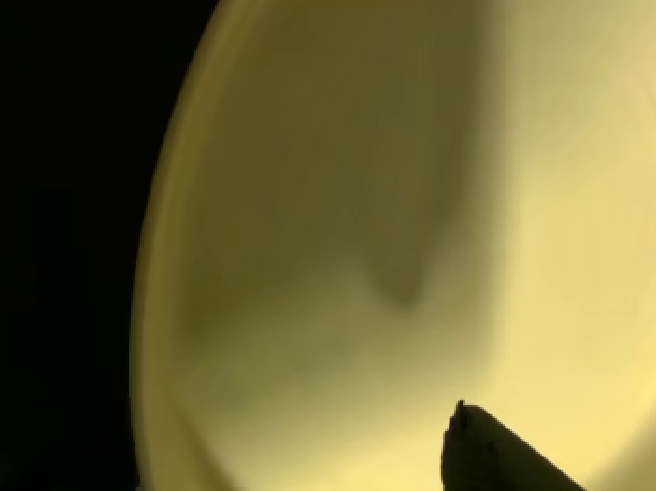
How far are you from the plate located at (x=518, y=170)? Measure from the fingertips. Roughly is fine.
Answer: 3 inches
